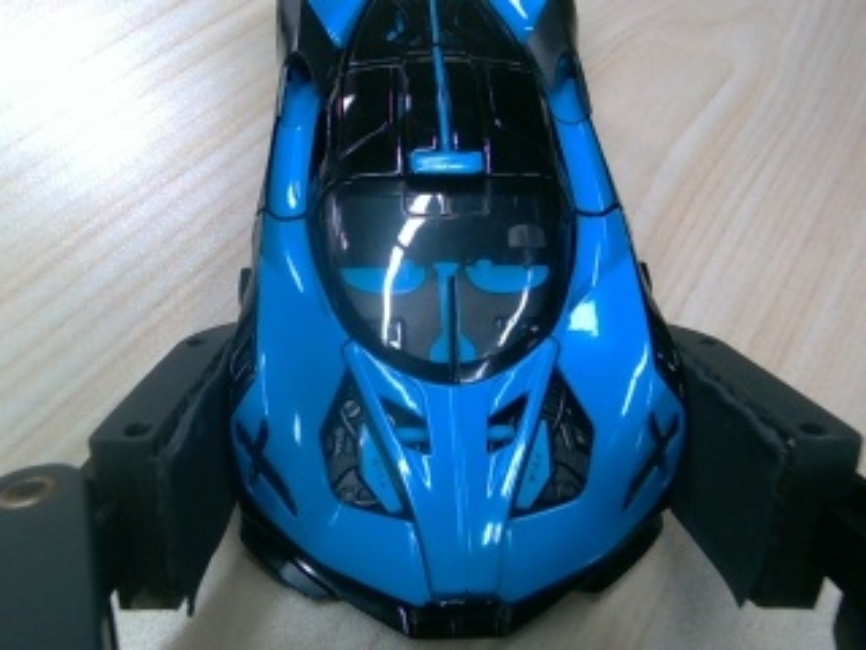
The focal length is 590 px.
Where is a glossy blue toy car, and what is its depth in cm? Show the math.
Location: (456, 380)
Edges: (242, 318), (658, 318)
Size in pixels = 658 − 242 = 416 px
Actual size ≈ 5.8 cm
Distance from the camera = focal length × actual size ÷ size in pixels = 590 × 5.8 ÷ 416 = 8.2 cm
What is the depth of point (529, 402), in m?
0.076
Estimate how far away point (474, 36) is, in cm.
9.8
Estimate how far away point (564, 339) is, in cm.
8.0
